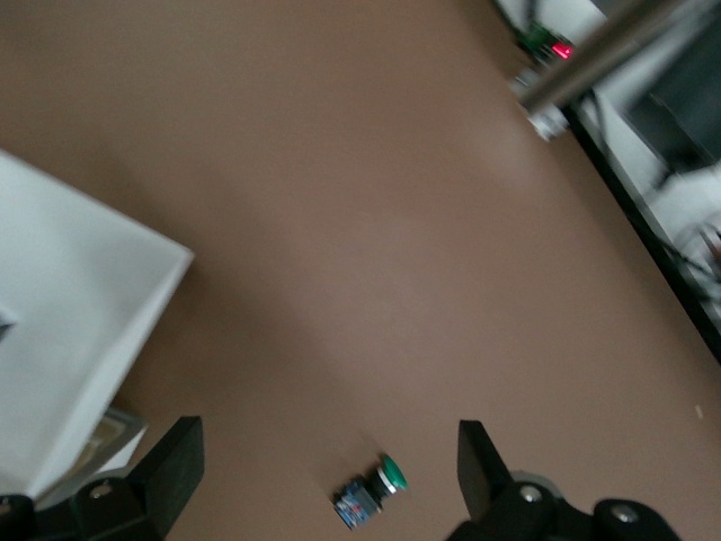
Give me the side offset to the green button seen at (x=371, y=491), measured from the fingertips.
22 mm right
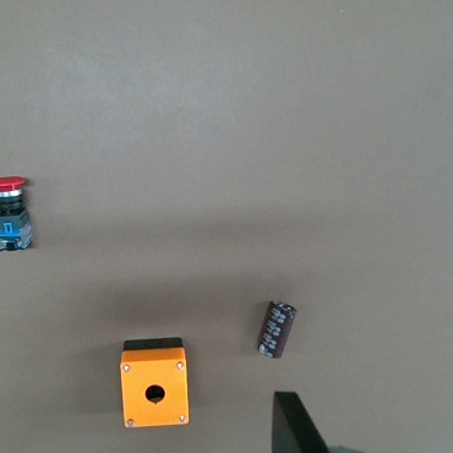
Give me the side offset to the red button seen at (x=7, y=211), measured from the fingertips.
160 mm left
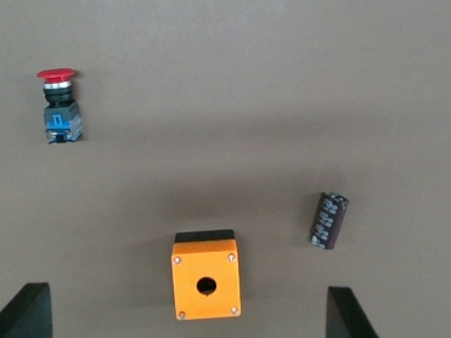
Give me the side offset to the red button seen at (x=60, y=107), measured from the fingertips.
161 mm left
